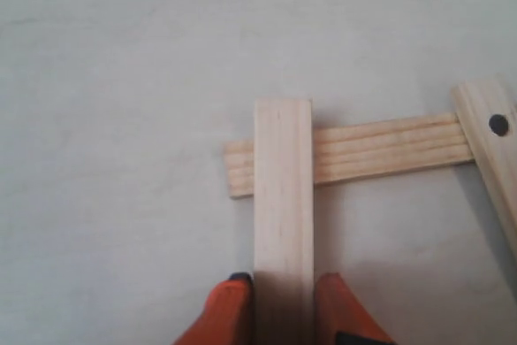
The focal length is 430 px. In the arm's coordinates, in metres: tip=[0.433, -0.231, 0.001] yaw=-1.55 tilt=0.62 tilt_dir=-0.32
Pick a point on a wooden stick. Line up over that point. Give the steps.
Wooden stick: at (283, 200)
Spot straight below the gripper: (277, 303)
Error right in the picture ≈ -0.001 m
Error up in the picture ≈ 0.028 m
Picture right, in the arm's axes = (cos(yaw), sin(yaw)) = (cos(-1.55), sin(-1.55)) = (0.021, -1.000)
Picture up, in the arm's axes = (-sin(yaw), cos(yaw)) = (1.000, 0.021)
Move = error right × picture right + error up × picture up = -0.001 × (0.021, -1.000) + 0.028 × (1.000, 0.021) = (0.028, 0.002) m
New position = tip + move = (0.433, -0.231) + (0.028, 0.002) = (0.461, -0.229) m
Distance to move = √(0.028² + 0.002²) = 0.028 m
Lined up before the move (within 0.02 m)? 0.028 ≥ 0.02, so no
